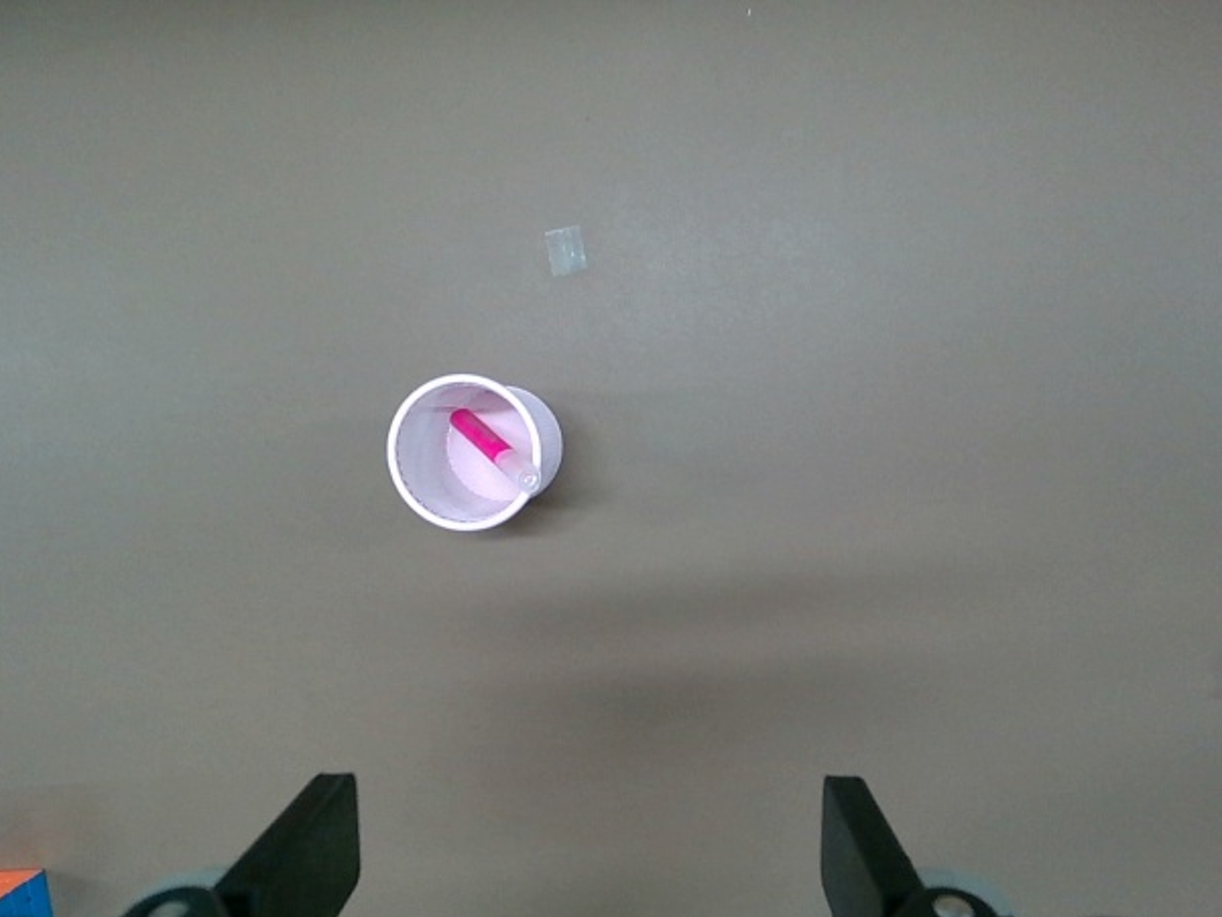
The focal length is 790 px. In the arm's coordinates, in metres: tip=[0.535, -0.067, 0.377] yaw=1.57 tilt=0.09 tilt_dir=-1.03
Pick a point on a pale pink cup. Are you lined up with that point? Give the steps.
Pale pink cup: pixel (438, 484)
Spot straight below the gripper: (672, 511)
Error right in the image ≈ -0.149 m
Error up in the image ≈ 0.025 m
Image right, in the arm's axes = (cos(yaw), sin(yaw)) = (cos(1.57), sin(1.57)) = (0.001, 1.000)
Image up, in the arm's axes = (-sin(yaw), cos(yaw)) = (-1.000, 0.001)
Move = error right · image right + error up · image up = -0.149 · (0.001, 1.000) + 0.025 · (-1.000, 0.001) = (-0.025, -0.149) m
New position = tip + move = (0.535, -0.067) + (-0.025, -0.149) = (0.510, -0.216) m
Length of the move = √((-0.025)² + (-0.149)²) = 0.151 m
Lined up (within 0.02 m)? 0.151 ≥ 0.02, so no
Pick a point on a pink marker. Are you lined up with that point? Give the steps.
Pink marker: pixel (489, 442)
Spot straight below the gripper: (672, 511)
Error right in the image ≈ -0.109 m
Error up in the image ≈ 0.054 m
Image right, in the arm's axes = (cos(yaw), sin(yaw)) = (cos(1.57), sin(1.57)) = (0.001, 1.000)
Image up, in the arm's axes = (-sin(yaw), cos(yaw)) = (-1.000, 0.001)
Move = error right · image right + error up · image up = -0.109 · (0.001, 1.000) + 0.054 · (-1.000, 0.001) = (-0.054, -0.109) m
New position = tip + move = (0.535, -0.067) + (-0.054, -0.109) = (0.481, -0.176) m
Length of the move = √((-0.054)² + (-0.109)²) = 0.122 m
Lined up (within 0.02 m)? 0.122 ≥ 0.02, so no
